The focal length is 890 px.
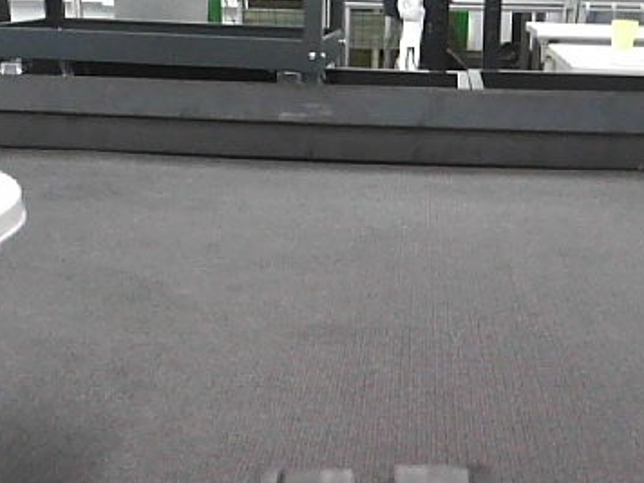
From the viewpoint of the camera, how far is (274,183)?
92.4 centimetres

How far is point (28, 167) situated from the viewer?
100.3cm

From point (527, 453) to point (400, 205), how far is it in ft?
1.463

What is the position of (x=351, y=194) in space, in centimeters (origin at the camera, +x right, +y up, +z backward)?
(2.9, 4.6, -87.5)

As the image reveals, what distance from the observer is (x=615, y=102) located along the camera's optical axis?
92.3cm

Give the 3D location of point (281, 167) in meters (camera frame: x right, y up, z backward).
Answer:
(-0.045, 0.082, -1.004)

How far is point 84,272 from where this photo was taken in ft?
2.145

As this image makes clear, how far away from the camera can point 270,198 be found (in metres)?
0.863

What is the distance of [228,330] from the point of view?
1.801 feet

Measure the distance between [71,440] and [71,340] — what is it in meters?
0.121

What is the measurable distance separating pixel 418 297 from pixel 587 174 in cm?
42.5

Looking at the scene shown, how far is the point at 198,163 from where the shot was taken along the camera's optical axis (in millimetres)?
1032

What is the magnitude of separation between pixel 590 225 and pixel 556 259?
0.351 feet

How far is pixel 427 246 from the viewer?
703mm

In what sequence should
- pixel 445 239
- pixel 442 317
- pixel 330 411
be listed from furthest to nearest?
pixel 445 239 → pixel 442 317 → pixel 330 411

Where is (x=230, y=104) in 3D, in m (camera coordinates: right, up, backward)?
(-0.098, 0.149, -0.986)

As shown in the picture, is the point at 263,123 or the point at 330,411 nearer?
the point at 330,411

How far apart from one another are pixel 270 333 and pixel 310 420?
0.114 meters

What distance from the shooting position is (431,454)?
413mm

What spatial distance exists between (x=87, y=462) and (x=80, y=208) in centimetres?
46.0

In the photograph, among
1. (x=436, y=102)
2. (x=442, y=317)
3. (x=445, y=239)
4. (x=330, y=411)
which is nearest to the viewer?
(x=330, y=411)

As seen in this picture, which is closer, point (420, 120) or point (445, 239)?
point (445, 239)
